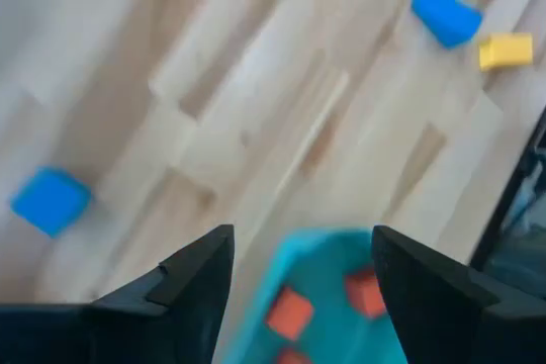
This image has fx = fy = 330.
For the jaws to point directly at the yellow block, the camera frame direction is up.
The blue cube at (51, 201) sits 0.20 m from the camera.
Moving straight along its axis, the tool tip reaches the level of the yellow block after 0.27 m.
